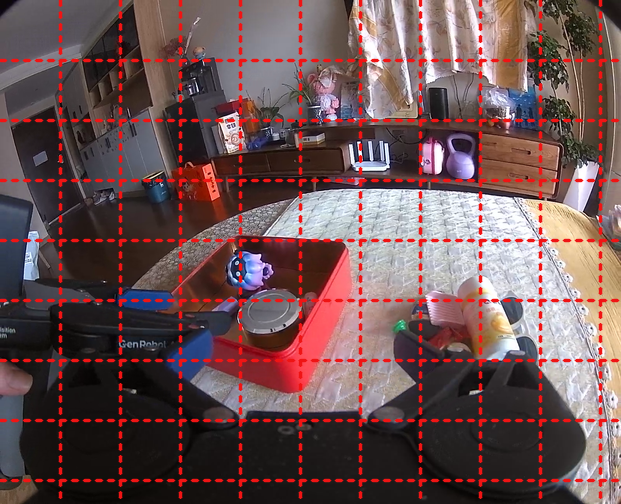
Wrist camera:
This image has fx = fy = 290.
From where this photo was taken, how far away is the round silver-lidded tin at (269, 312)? 0.316 m
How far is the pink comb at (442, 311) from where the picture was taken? 0.285 m
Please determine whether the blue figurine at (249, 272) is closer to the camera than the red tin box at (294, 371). Nope
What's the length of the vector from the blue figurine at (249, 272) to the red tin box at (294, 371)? 0.160 m
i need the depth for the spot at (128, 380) 0.072 m
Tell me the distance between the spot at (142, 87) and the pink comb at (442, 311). 3.372 m
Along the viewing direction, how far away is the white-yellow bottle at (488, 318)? 0.234 m
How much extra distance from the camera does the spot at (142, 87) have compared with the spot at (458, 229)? 1.856 m
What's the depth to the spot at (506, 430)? 0.043 m
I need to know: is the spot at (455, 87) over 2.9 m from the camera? Nope
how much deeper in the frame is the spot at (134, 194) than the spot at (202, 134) 1.007 m
